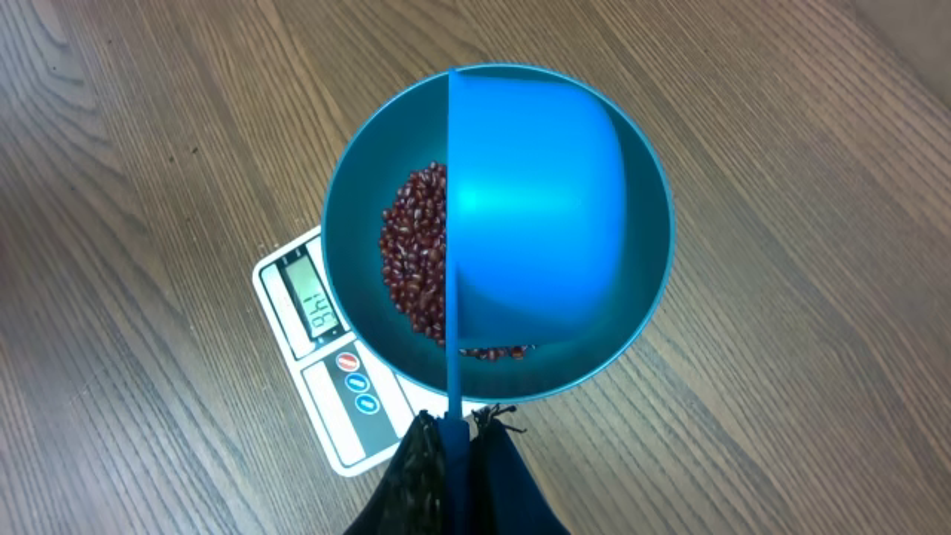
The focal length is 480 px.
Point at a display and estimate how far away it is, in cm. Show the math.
Location: (318, 314)
Endpoints: (294, 260), (326, 332)
Size in the image = sqrt((326 - 294)**2 + (332 - 260)**2) = 79 px
Actual size ~ 5.3 cm
Depth = focal length * actual size / size in the image = 480 * 5.3 / 79 = 32.2 cm
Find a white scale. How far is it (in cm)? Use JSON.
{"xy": [361, 400], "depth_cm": 29.8}
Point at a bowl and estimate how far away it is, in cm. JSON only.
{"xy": [397, 141], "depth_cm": 26.7}
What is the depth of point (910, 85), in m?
0.341
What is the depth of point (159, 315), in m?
0.337
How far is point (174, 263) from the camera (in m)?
0.344
